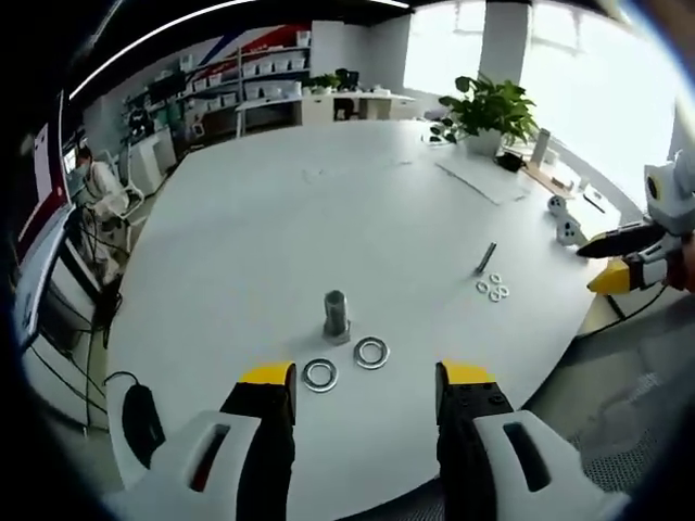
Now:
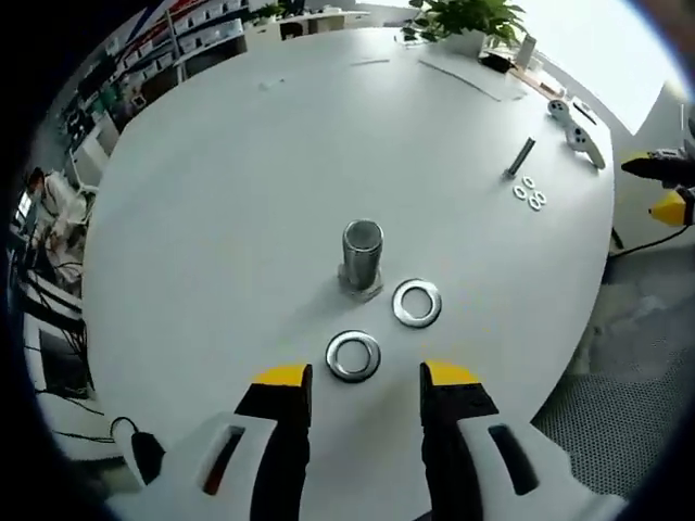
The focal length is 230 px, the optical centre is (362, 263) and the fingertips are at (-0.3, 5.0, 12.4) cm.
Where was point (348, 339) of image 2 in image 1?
[319, 364]
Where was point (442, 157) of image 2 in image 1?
[424, 256]
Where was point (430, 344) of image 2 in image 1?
[375, 381]
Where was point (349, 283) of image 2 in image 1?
[327, 330]
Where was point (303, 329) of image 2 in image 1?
[287, 354]
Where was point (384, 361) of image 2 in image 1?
[341, 384]
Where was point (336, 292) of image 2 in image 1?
[319, 335]
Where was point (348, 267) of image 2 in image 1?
[327, 319]
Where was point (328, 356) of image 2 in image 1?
[304, 372]
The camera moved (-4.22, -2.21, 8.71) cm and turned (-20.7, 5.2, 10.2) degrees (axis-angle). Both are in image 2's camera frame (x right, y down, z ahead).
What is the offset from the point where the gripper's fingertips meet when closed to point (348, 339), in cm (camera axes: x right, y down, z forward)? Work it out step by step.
In image 1: (319, 364)
Lens distortion: too large to triangulate
Depth by eye ≈ 15.0 cm
Right of the camera ≈ -1.0 cm
Down from the camera ≈ 5.1 cm
Offset = (right, down, depth) - fingertips = (-1.0, 5.1, 15.0) - (-0.3, 5.0, 12.4) = (-0.7, 0.1, 2.6) cm
Would closing now pinch that exact spot? no
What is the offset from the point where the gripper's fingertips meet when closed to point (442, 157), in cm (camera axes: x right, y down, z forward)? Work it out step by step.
In image 1: (424, 256)
Lens distortion: too large to triangulate
Depth by eye ≈ 22.4 cm
Right of the camera ≈ 8.8 cm
Down from the camera ≈ -11.6 cm
Offset = (right, down, depth) - fingertips = (8.8, -11.6, 22.4) - (-0.3, 5.0, 12.4) = (9.1, -16.6, 10.0) cm
Would closing now pinch that exact spot? no
